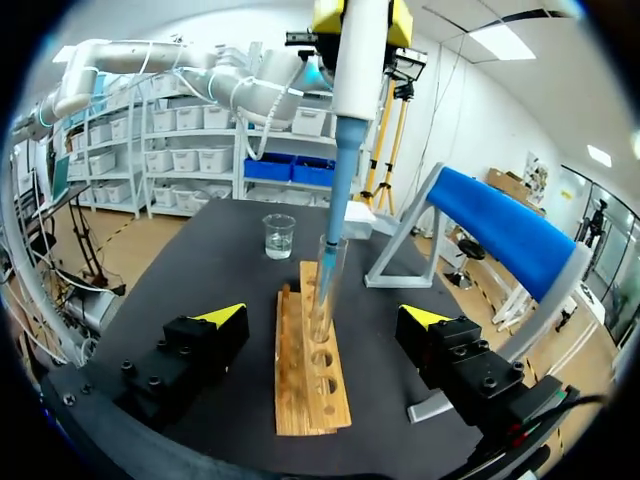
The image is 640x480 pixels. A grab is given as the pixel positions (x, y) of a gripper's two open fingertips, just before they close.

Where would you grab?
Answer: [[258, 231], [298, 234]]

